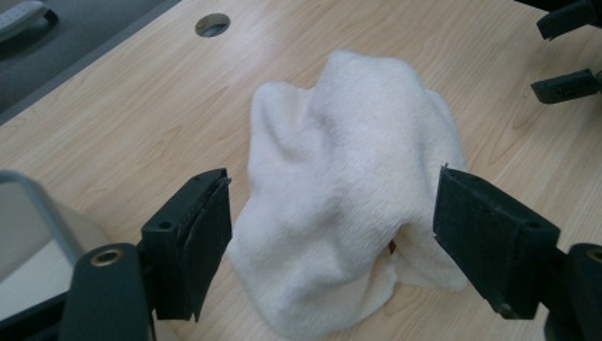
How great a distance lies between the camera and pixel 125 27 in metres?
1.392

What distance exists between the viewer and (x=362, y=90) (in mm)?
185

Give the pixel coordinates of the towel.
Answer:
(348, 206)

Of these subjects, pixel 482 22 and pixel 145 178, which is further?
pixel 482 22

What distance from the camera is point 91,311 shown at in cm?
5.0

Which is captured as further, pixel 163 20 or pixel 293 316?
pixel 163 20

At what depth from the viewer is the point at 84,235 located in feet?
0.763

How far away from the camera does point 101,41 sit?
1366mm

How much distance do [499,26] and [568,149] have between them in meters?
0.170

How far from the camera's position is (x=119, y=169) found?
322mm

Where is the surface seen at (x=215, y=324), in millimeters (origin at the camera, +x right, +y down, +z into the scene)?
(-68, 122, 243)

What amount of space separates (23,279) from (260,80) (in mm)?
300

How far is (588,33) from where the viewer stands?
337 millimetres

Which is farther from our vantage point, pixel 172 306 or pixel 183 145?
pixel 183 145

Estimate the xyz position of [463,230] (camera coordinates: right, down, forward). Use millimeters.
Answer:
(45, 17, 85)

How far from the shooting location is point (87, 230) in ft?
0.821

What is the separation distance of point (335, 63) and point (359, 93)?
0.039 metres

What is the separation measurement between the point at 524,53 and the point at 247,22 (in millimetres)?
333
